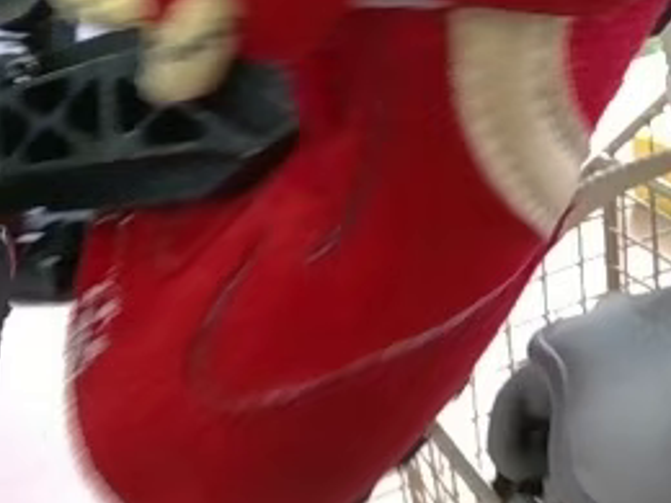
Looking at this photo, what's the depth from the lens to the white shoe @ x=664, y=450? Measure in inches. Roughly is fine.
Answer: 6
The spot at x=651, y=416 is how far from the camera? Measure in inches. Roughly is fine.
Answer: 6
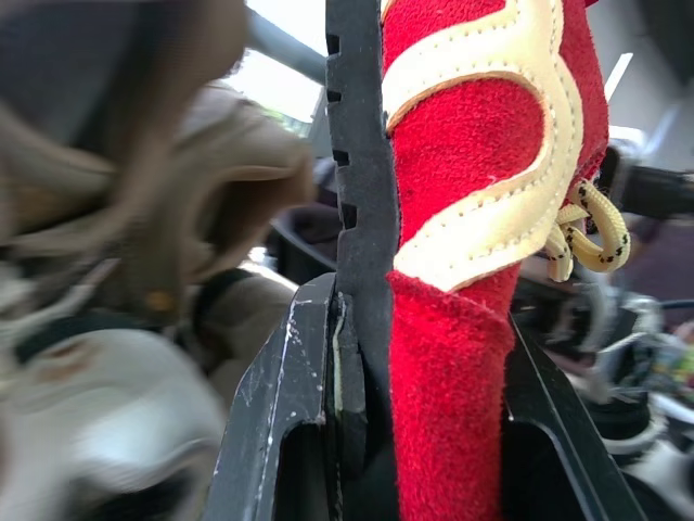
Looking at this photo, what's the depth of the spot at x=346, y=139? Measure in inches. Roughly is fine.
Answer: 3
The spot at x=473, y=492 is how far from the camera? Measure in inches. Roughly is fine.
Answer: 2
